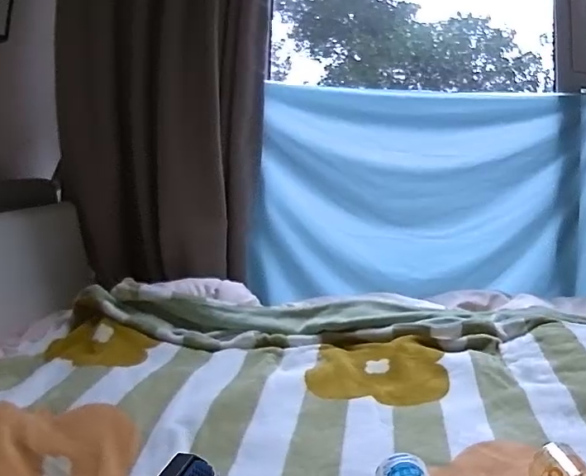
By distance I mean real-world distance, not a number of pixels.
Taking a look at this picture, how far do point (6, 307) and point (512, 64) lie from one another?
5.039ft

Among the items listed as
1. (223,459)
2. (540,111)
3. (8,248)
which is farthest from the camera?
(540,111)

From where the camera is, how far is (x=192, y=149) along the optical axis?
134.7 centimetres

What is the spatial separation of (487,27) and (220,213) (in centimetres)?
97.7

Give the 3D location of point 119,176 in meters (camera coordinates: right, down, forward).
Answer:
(-0.526, -0.193, 1.466)

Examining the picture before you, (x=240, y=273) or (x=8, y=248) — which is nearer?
(x=8, y=248)

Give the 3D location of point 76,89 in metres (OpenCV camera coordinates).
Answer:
(-0.703, -0.474, 1.466)

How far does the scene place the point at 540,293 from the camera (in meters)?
1.410

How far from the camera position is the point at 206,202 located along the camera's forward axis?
1.356 meters

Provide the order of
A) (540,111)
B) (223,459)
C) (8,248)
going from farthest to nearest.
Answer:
(540,111) > (8,248) > (223,459)

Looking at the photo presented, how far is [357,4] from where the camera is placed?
4.907ft

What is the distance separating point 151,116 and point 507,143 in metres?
1.030

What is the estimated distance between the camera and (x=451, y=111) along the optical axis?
4.620 ft

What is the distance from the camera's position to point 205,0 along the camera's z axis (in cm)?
134.4

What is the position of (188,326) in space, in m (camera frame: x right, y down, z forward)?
(-0.220, 0.173, 1.036)

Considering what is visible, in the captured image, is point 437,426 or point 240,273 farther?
point 240,273

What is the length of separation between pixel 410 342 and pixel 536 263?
0.679 meters

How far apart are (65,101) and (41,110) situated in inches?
4.63

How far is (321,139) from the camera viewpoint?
1458 millimetres

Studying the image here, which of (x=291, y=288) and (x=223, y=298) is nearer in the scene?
(x=223, y=298)

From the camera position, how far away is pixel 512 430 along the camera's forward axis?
643mm

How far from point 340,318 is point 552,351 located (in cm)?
43.9

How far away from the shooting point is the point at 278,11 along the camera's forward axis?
5.045 ft
